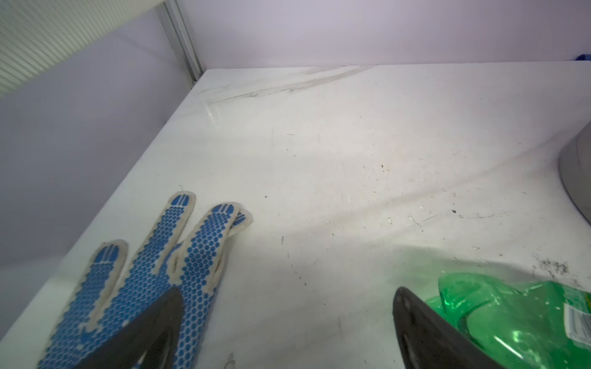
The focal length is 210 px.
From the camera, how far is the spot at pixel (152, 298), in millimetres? 161 mm
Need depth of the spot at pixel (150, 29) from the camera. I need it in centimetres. 32.8 cm
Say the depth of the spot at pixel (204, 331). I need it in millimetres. 149 mm
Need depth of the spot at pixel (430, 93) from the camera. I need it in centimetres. 29.3 cm
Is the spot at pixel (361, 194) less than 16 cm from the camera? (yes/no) no
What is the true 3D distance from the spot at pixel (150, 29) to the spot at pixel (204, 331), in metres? 0.405 m
